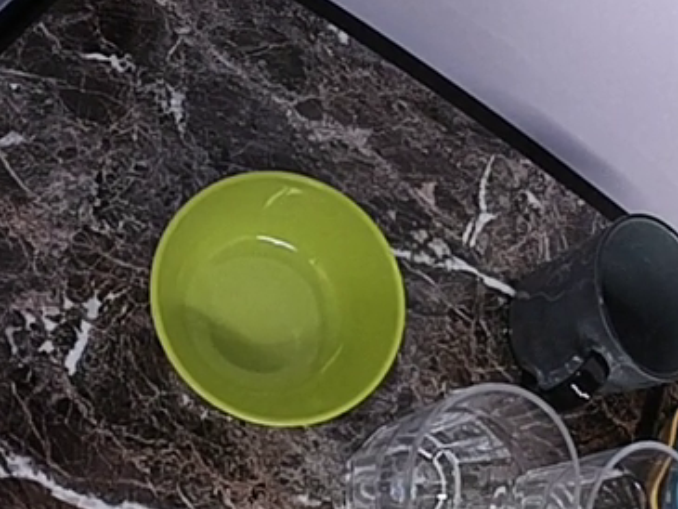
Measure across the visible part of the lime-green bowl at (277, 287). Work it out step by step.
Actual size ≈ 11.2 cm
Edge pixels: (277, 173), (277, 424)
Size in pixels = 424 - 173 = 251 px
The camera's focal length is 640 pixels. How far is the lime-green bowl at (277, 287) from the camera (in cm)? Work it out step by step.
Depth = focal length × actual size / size in pixels = 640 × 11.2 / 251 = 28.6 cm
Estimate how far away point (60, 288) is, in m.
0.281
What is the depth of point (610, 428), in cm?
37.2
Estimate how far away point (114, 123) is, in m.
0.321
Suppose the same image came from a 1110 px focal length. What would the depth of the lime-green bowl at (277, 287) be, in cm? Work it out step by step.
Depth = focal length × actual size / size in pixels = 1110 × 11.2 / 251 = 49.5 cm
